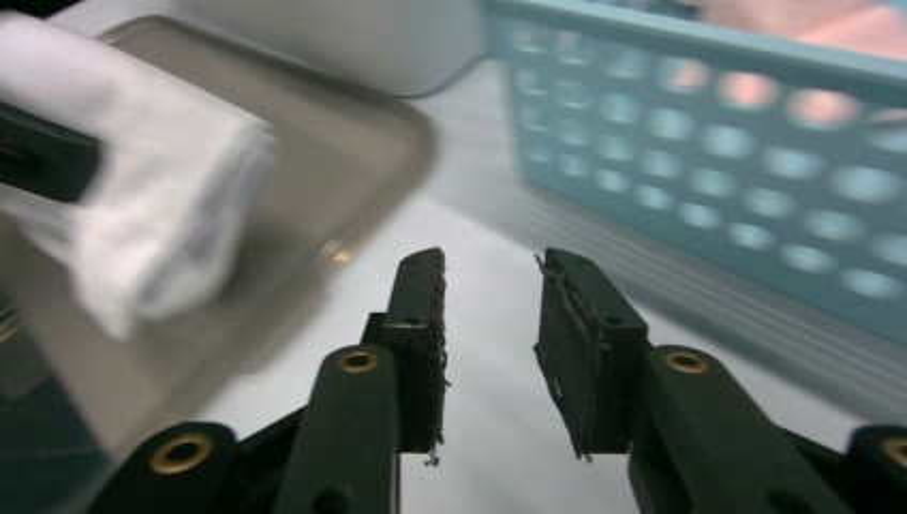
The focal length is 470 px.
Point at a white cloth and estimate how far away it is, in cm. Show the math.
Position in the image: (142, 240)
Endpoints: (61, 259), (150, 67)
Size in the image = sqrt((150 - 61)**2 + (259 - 67)**2) = 212 px
True size ~ 7.2 cm
Distance from the camera = focal length * true size / size in the image = 470 * 7.2 / 212 = 16.0 cm
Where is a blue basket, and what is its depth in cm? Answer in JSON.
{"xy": [719, 133], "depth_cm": 11.8}
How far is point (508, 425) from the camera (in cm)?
13.9
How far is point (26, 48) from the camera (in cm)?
14.3
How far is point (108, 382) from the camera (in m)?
0.17
